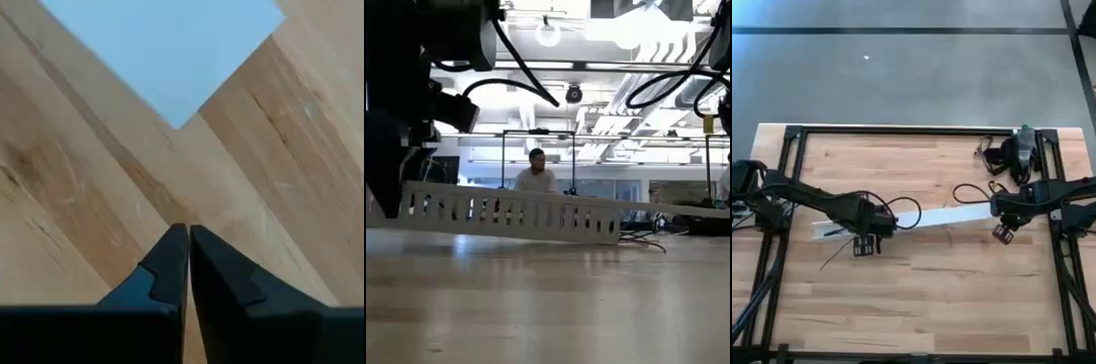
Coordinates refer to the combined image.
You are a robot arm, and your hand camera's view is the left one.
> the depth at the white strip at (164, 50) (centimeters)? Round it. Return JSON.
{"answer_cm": 15}
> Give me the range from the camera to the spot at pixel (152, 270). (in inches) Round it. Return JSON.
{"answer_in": 3}
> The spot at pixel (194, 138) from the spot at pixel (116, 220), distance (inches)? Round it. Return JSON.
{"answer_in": 2}
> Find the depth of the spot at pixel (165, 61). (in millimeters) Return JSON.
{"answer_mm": 146}
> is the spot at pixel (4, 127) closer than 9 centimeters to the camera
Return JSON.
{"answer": false}
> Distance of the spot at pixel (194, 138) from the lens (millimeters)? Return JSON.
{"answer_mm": 154}
